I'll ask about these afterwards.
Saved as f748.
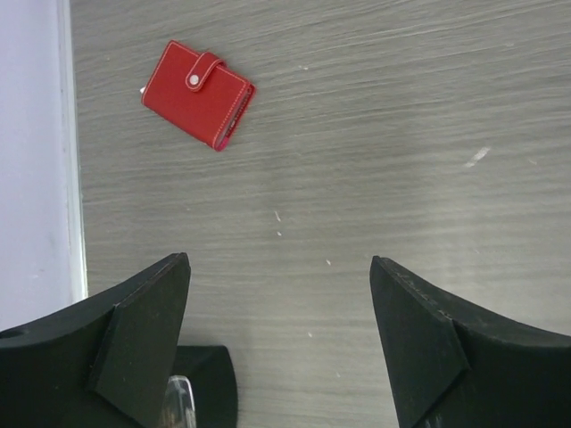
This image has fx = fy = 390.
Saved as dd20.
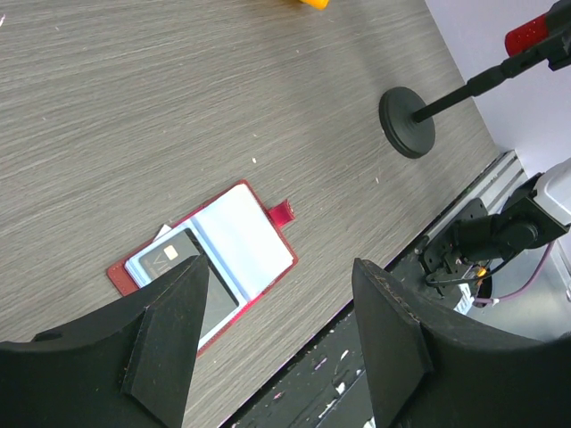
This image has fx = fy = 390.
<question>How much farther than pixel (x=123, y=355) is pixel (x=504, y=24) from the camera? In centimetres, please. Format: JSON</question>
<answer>{"result_cm": 59.4}</answer>
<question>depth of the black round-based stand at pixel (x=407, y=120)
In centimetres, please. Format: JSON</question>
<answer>{"result_cm": 55.5}</answer>
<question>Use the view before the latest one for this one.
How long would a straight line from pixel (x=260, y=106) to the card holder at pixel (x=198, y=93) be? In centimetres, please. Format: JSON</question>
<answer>{"result_cm": 6.4}</answer>
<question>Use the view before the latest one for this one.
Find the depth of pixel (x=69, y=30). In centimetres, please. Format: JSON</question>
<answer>{"result_cm": 46.0}</answer>
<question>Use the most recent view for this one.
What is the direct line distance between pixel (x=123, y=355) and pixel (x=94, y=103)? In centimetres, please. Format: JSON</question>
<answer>{"result_cm": 31.5}</answer>
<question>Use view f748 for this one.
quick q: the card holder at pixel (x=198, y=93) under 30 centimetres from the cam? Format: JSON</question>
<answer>{"result": false}</answer>
